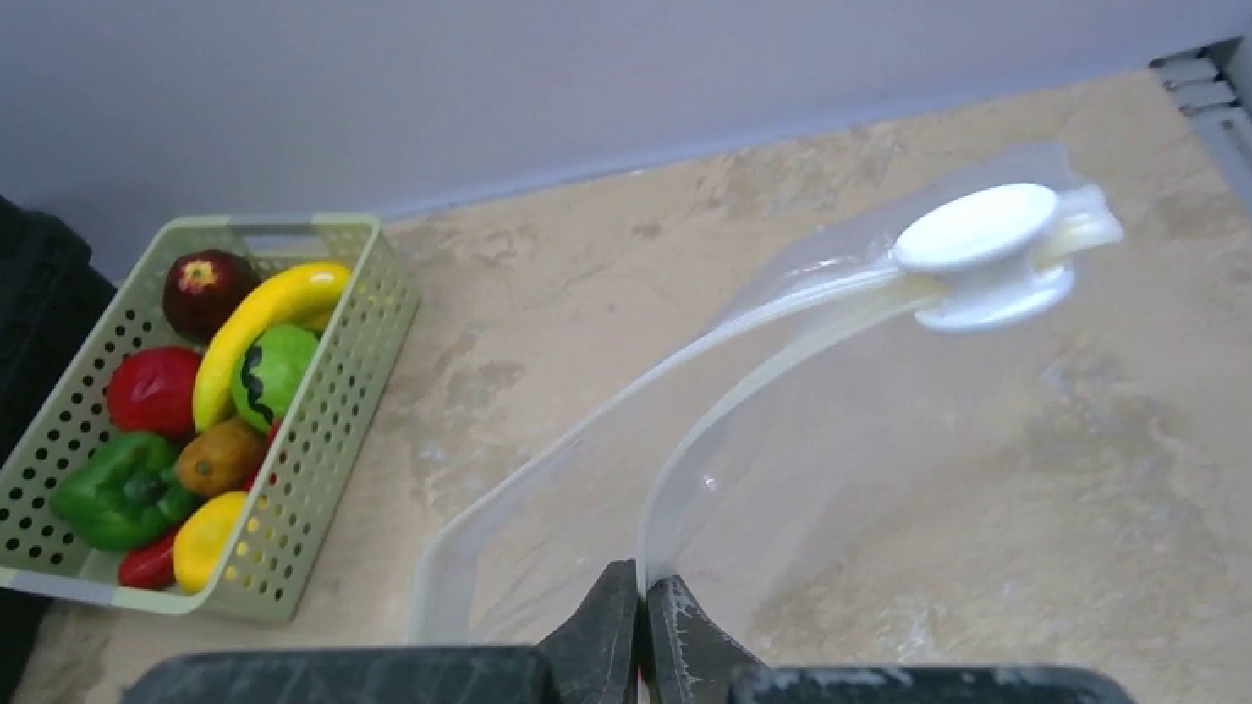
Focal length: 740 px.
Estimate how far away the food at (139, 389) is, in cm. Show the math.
Real span ~ 5.9 cm
Opposite edges: (109, 386), (191, 395)
Apparent span = sqrt((191 - 109)**2 + (395 - 386)**2) = 82 px
Distance from the camera = focal length * real span / apparent span = 740 * 5.9 / 82 = 53.2 cm
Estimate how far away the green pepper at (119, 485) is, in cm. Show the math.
Real span ~ 6.6 cm
Opposite edges: (92, 456), (164, 532)
Apparent span = sqrt((164 - 92)**2 + (532 - 456)**2) = 105 px
Distance from the camera = focal length * real span / apparent span = 740 * 6.6 / 105 = 46.5 cm
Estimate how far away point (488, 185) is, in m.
0.65
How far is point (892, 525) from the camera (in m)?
0.43
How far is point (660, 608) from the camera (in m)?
0.11
